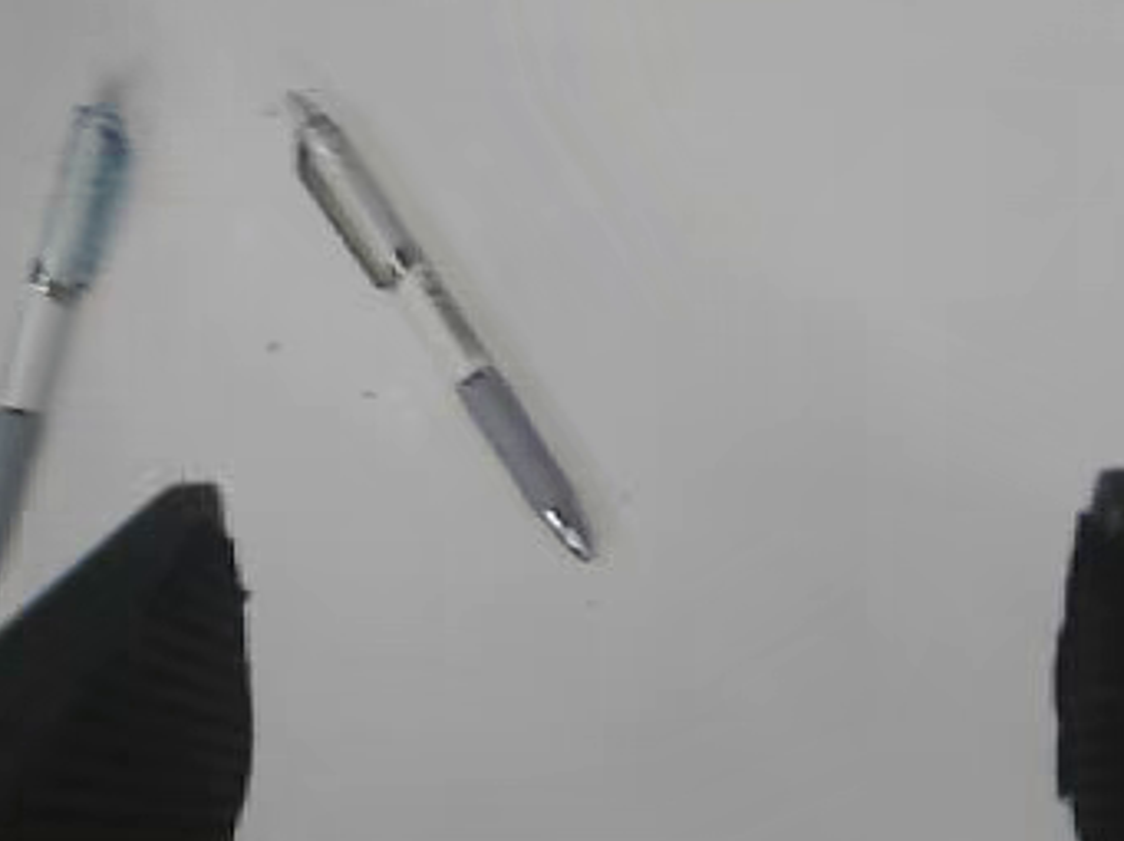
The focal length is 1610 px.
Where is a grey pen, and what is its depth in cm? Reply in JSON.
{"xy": [433, 321], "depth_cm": 43.2}
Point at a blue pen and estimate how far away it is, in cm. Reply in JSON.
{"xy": [34, 347], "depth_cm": 43.7}
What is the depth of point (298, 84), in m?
0.46
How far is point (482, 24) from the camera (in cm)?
45.4
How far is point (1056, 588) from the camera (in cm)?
41.4
